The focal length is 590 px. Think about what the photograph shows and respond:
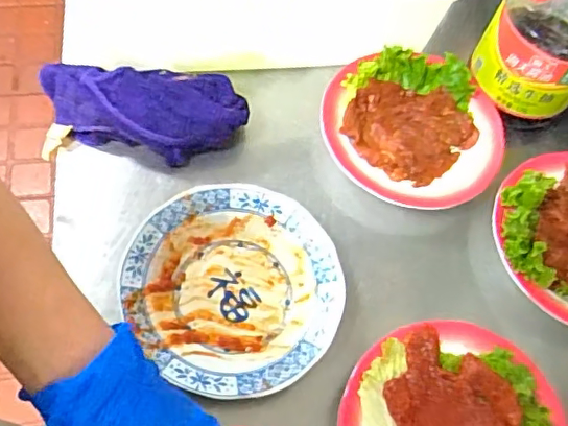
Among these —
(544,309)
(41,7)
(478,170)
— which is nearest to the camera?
(544,309)

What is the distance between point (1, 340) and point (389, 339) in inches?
10.45

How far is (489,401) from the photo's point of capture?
1.427 ft

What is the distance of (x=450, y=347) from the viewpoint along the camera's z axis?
17.75 inches

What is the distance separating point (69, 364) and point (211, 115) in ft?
0.855

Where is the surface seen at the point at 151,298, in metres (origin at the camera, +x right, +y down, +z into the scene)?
(-0.100, 0.064, 0.445)

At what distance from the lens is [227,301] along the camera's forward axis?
0.466 m

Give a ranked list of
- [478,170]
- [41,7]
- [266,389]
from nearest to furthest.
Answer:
[266,389]
[478,170]
[41,7]

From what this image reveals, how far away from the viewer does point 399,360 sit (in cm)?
44.1

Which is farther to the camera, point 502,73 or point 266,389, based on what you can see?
point 502,73

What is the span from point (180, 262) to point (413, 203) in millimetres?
204

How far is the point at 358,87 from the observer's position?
0.539 meters

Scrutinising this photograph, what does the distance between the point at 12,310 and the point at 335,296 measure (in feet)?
0.795

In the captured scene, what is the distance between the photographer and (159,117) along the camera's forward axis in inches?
19.59

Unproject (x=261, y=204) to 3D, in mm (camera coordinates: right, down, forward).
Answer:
(-19, -7, 488)

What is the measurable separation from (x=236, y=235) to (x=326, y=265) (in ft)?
0.257

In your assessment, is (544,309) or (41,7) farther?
(41,7)

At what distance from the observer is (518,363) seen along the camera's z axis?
44.0cm

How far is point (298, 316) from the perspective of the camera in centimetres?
46.2

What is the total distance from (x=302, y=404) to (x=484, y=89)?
0.334 meters

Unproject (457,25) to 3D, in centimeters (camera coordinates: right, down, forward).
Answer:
(22.7, -24.5, 76.6)

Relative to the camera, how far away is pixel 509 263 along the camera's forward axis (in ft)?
1.590

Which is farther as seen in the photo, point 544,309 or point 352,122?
point 352,122
